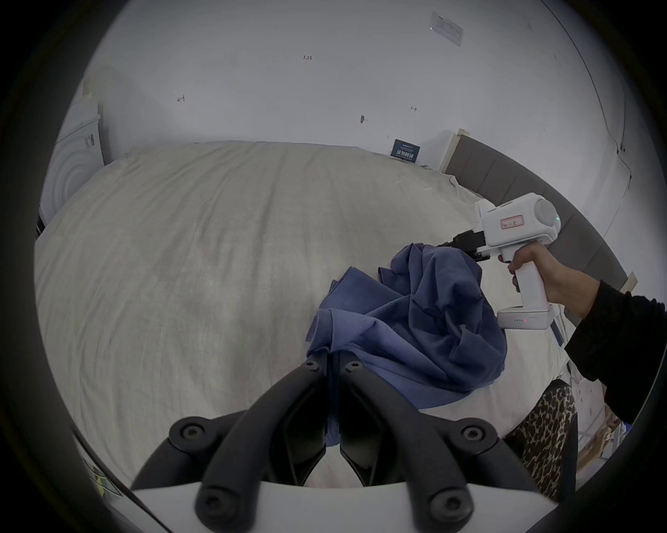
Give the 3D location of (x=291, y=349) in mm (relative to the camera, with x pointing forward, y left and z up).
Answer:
(200, 46, -90)

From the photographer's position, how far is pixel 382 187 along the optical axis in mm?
564

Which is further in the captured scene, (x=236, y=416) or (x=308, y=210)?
(x=308, y=210)

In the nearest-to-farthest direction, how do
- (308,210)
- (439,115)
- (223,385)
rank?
1. (223,385)
2. (308,210)
3. (439,115)

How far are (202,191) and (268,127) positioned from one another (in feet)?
2.240

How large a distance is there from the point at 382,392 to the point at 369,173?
2.272ft

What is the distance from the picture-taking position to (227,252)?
0.877 ft

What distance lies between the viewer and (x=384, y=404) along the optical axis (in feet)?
0.199

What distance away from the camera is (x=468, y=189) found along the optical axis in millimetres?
808

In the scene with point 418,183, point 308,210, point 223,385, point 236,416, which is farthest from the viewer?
point 418,183

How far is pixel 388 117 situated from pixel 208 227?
1.049 m

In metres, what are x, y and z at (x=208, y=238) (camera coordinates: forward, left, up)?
(0.277, 0.204, 0.047)

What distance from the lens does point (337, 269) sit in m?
0.296

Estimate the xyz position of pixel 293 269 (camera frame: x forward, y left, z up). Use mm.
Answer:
(276, 59, -3)

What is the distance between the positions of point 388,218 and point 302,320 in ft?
1.044

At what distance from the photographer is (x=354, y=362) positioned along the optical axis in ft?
0.302

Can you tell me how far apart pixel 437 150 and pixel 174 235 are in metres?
1.362

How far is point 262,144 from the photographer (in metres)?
0.706

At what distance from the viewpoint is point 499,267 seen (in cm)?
41.8

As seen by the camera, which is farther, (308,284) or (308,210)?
(308,210)

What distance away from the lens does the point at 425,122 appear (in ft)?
2.812

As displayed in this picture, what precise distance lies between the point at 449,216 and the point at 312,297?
51.6 cm

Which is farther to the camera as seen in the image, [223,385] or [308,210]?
[308,210]
